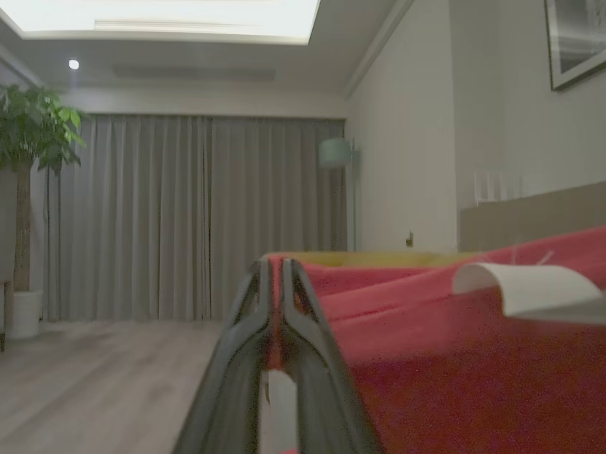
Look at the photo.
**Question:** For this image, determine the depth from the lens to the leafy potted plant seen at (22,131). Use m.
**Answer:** 2.399 metres

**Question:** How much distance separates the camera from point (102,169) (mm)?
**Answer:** 3344 millimetres

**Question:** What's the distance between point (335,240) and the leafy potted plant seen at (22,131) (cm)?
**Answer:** 277.9 centimetres

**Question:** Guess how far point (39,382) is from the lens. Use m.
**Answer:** 1.621 metres

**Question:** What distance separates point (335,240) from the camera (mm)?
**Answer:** 3646 millimetres

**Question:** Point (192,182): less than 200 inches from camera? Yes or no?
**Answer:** Yes

